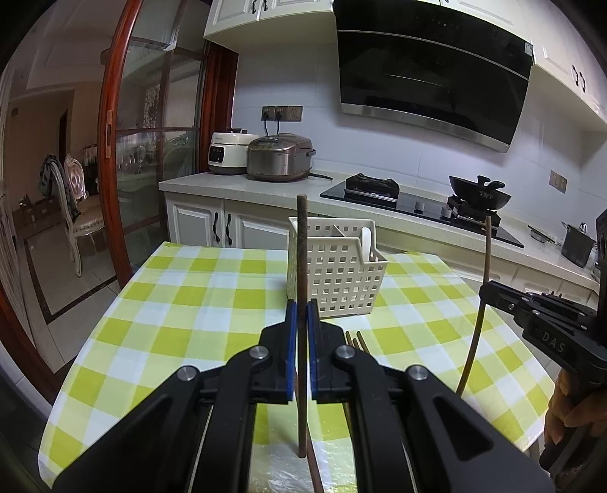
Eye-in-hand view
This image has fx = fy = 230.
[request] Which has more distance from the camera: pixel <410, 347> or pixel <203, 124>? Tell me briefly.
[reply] Pixel <203, 124>, it's more distant.
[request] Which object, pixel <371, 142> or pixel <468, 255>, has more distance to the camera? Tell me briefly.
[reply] Pixel <371, 142> sits farther back.
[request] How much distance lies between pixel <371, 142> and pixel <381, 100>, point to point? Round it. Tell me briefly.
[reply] Straight line: 26cm.
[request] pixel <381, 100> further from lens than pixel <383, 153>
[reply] No.
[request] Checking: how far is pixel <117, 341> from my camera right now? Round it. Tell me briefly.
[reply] 26cm.
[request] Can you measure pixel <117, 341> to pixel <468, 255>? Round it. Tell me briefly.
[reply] ~90cm
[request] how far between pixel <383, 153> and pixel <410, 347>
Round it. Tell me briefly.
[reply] That's roughly 107cm.
